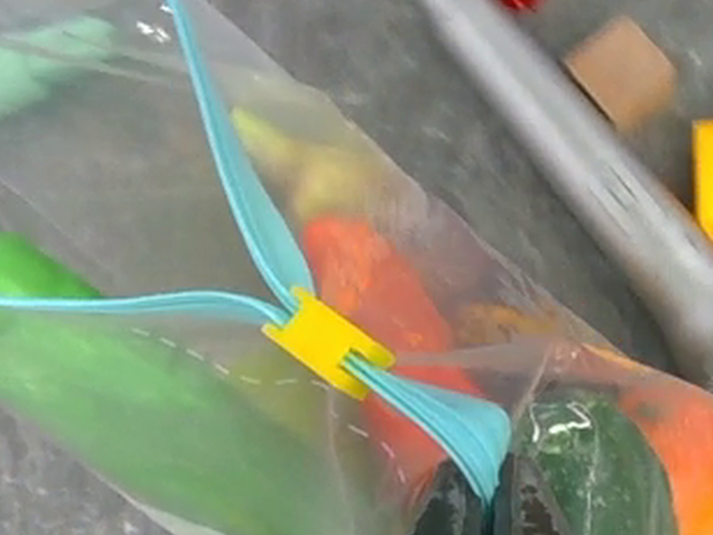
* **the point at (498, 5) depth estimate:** 411 millimeters
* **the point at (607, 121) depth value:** 382 millimeters
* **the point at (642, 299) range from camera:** 369 millimeters
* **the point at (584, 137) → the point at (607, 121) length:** 14 millimeters
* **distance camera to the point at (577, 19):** 421 millimeters
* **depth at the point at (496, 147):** 419 millimeters
